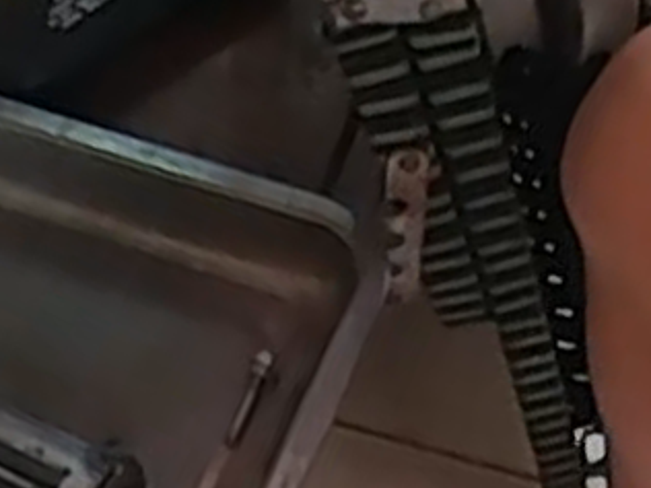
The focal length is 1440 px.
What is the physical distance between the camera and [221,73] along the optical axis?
0.71m

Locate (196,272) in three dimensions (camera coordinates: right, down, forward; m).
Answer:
(-0.055, 0.012, 0.620)

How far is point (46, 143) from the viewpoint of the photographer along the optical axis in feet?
2.02

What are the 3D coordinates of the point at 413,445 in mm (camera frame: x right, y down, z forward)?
(62, 144, 1021)

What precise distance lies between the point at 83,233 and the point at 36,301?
39mm

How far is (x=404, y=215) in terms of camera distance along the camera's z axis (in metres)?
0.65

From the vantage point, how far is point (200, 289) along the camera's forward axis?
0.61 meters

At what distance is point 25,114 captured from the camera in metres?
0.61

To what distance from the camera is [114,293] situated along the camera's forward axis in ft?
2.03

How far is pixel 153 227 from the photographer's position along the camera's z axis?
62.0 centimetres

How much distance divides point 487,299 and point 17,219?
0.23 meters

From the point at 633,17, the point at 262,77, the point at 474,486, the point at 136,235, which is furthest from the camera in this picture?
the point at 474,486

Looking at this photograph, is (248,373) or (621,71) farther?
(248,373)

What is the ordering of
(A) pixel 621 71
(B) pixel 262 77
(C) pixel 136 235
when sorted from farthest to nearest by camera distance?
(B) pixel 262 77 > (C) pixel 136 235 > (A) pixel 621 71

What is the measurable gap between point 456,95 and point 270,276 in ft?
0.36

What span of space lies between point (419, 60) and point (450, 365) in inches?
19.26

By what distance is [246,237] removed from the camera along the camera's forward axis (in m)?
0.61

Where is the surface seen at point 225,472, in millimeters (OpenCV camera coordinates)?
(-40, 92, 577)

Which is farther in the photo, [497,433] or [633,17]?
[497,433]

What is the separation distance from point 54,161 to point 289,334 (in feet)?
0.41

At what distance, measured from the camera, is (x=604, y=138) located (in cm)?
48.3

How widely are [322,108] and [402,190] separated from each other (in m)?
0.09

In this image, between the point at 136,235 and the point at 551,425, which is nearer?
the point at 136,235
